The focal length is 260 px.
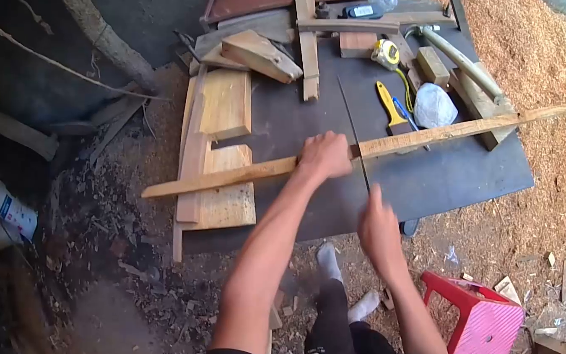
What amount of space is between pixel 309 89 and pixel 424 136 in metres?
0.262

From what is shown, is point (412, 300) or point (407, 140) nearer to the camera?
point (412, 300)

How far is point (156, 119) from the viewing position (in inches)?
57.58

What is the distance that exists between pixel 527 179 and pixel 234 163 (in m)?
0.658

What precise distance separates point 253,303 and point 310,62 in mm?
507

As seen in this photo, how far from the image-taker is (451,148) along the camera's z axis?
44.5 cm

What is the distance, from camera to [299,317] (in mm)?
1128

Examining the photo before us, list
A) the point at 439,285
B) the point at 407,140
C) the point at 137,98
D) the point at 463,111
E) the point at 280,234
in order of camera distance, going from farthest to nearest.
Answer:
1. the point at 137,98
2. the point at 439,285
3. the point at 463,111
4. the point at 407,140
5. the point at 280,234

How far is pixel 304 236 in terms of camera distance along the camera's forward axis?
1.481ft

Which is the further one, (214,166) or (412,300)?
(214,166)

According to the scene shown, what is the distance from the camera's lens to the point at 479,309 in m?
0.567

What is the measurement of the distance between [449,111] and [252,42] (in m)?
0.465

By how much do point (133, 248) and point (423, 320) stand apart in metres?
1.618

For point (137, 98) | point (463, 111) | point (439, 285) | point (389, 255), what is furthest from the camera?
point (137, 98)

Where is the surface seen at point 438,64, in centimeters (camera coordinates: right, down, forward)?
(32.6, -24.7, 44.4)

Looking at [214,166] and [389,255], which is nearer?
[389,255]

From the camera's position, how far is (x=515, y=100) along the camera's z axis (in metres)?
1.062

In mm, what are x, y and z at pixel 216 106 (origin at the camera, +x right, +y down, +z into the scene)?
(-155, -157, 556)

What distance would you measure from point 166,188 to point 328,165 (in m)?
0.311

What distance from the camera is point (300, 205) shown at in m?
0.327

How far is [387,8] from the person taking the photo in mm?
584

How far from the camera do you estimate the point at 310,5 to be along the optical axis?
612 millimetres

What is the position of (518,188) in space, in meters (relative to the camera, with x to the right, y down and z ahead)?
(0.511, 0.027, 0.390)
